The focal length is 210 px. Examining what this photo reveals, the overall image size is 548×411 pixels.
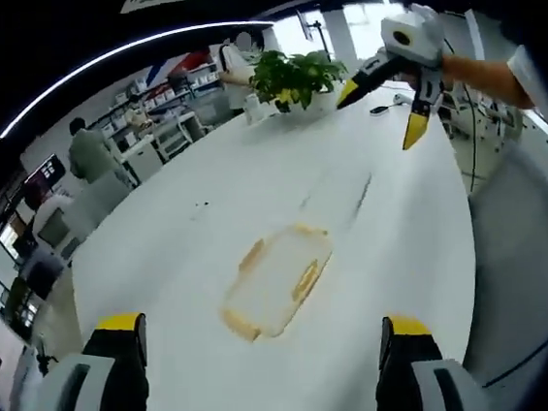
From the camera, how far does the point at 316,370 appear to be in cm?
17.1

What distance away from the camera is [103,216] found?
3.017ft

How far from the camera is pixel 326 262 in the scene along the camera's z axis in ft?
0.930

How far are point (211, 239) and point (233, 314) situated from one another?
0.174 metres

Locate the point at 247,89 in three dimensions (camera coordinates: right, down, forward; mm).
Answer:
(-182, -850, 1320)

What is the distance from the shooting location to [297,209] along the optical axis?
15.32 inches

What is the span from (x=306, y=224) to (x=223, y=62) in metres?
1.438

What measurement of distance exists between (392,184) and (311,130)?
1.334 ft

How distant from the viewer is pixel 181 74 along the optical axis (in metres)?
4.012

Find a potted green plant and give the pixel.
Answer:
[295, 78]

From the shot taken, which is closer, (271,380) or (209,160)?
(271,380)

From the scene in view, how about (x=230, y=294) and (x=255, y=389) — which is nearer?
(x=255, y=389)

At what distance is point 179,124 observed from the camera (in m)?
2.735

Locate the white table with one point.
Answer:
[201, 234]

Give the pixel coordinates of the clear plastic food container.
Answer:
(277,281)

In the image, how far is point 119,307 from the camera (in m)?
0.310

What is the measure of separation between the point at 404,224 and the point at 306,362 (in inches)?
10.02

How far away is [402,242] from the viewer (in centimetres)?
26.4

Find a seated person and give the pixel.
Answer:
[89, 152]

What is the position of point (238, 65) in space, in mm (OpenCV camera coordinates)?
(-247, -1031, 1228)

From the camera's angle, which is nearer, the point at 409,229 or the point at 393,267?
the point at 393,267
